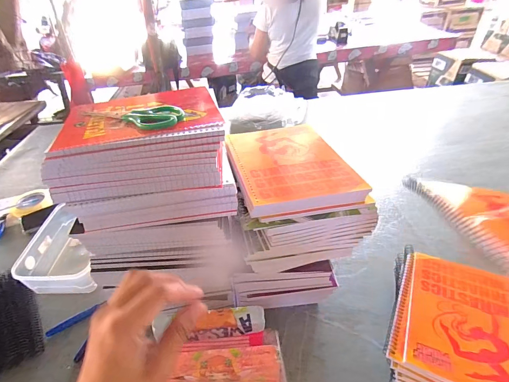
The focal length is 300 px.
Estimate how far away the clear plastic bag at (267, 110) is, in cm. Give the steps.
Endpoints: (228, 112), (306, 101)
True span ≈ 31.2 cm
Span in pixels = √((306 - 228)² + (112 - 101)²) = 79 px
Distance = focal length · true span / span in pixels = 300 · 31.2 / 79 = 118.5 cm
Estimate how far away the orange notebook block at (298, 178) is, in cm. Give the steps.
Endpoints: (246, 208), (371, 186)
True span ≈ 18.2 cm
Span in pixels = √((371 - 246)² + (208 - 186)²) = 127 px
Distance = focal length · true span / span in pixels = 300 · 18.2 / 127 = 43.0 cm
